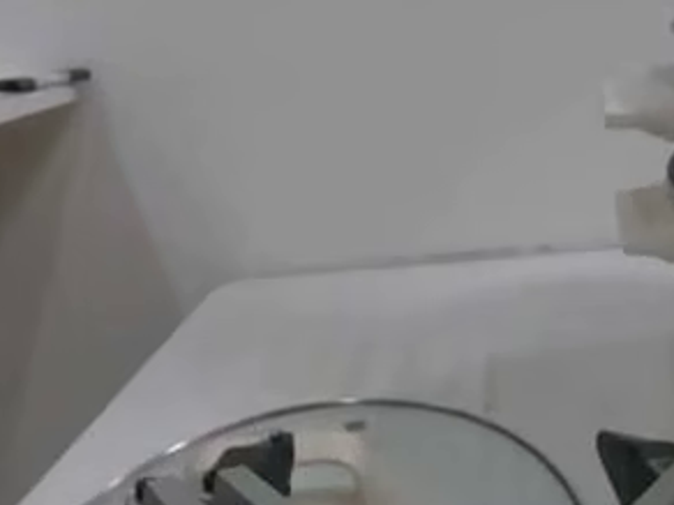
Input: Of the two, the spot at (x=160, y=229) and the spot at (x=125, y=480), which is closest to the camera? Answer in JSON.
Output: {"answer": "spot at (x=125, y=480)"}
Input: From where the camera stands, is the spot at (x=631, y=81) or the spot at (x=446, y=466) closer? Answer in JSON.
Output: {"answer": "spot at (x=631, y=81)"}
Input: From the camera, how far is the spot at (x=139, y=185), in cm? Answer in JSON.
Output: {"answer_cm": 76.8}
Input: Tell me how far it is between the spot at (x=160, y=229) and the spot at (x=446, y=466). Report lengths in cm. Answer in JSON.
Output: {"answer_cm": 45.5}
